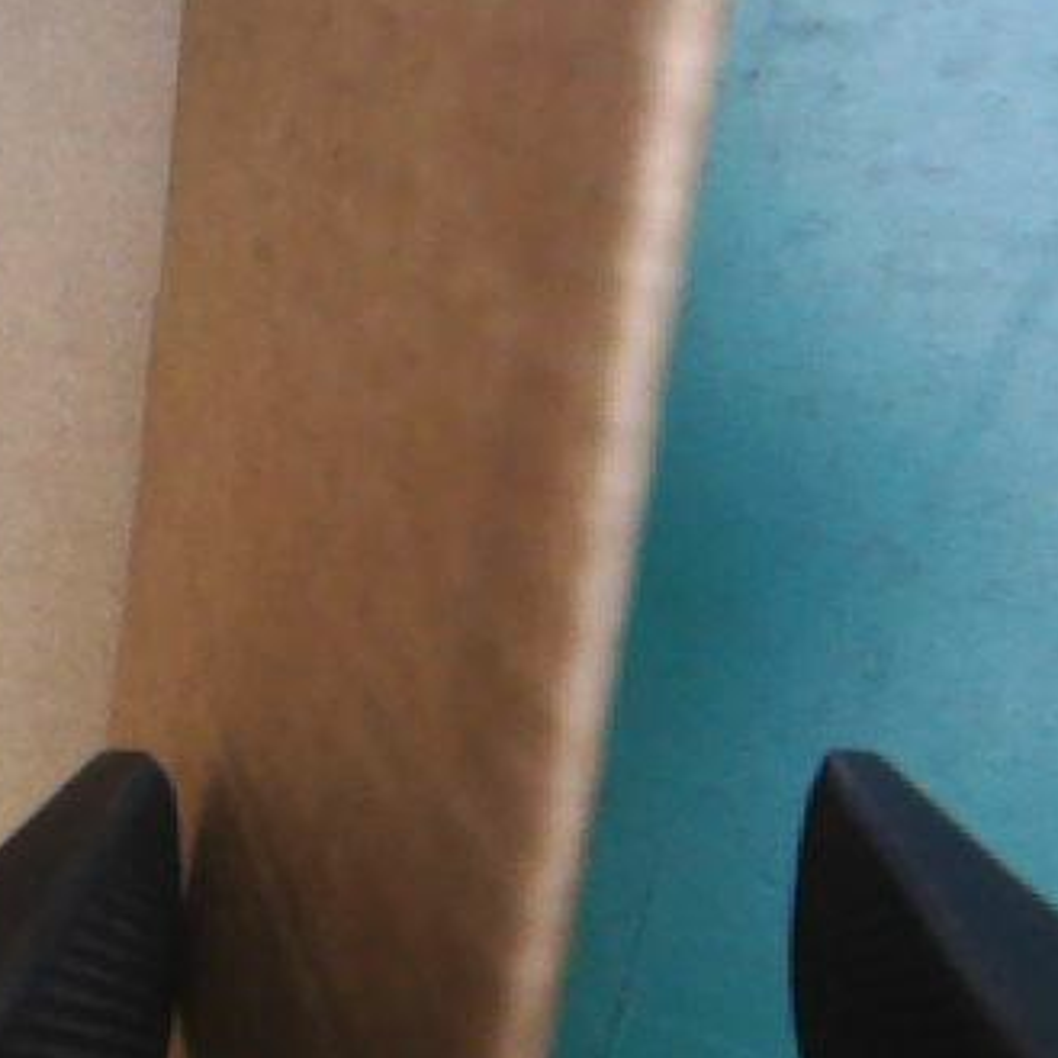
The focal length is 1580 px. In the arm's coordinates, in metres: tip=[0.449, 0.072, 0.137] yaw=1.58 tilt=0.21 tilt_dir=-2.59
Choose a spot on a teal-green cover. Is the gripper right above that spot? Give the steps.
Teal-green cover: at (1043, 393)
Where the gripper would land: (479, 866)
Error right in the image ≈ 0.053 m
Error up in the image ≈ 0.032 m
Image right, in the arm's axes = (cos(yaw), sin(yaw)) = (cos(1.58), sin(1.58)) = (-0.009, 1.000)
Image up, in the arm's axes = (-sin(yaw), cos(yaw)) = (-1.000, -0.009)
Move = error right × image right + error up × image up = 0.053 × (-0.009, 1.000) + 0.032 × (-1.000, -0.009) = (-0.032, 0.053) m
Goal = tip + move = (0.449, 0.072) + (-0.032, 0.053) = (0.417, 0.125) m
Distance to move = √((-0.032)² + 0.053²) = 0.062 m
Lined up (within 0.02 m)? 0.062 ≥ 0.02, so no
